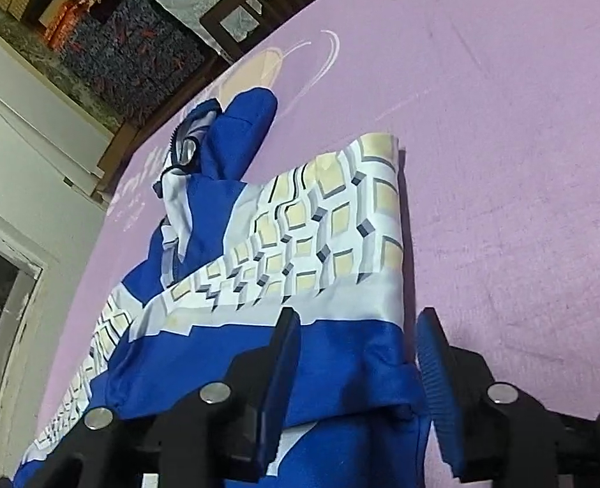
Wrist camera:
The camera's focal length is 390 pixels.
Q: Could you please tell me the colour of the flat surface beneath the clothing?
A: Light purple
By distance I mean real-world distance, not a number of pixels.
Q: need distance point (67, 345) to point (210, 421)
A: ~563 mm
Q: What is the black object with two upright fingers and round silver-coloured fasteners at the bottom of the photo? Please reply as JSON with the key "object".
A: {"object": "gripper"}
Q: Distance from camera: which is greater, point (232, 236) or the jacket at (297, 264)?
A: Point (232, 236)
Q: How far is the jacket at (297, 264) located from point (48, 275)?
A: ~1323 mm
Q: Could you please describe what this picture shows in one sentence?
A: A black two-fingered gripper is positioned over a partly folded blue and white garment with a geometric pattern, lying on a flat purple surface in a room.
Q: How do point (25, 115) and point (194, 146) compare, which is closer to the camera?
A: Point (194, 146)
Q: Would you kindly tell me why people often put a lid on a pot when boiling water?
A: A lid keeps heat in, so the water boils faster.
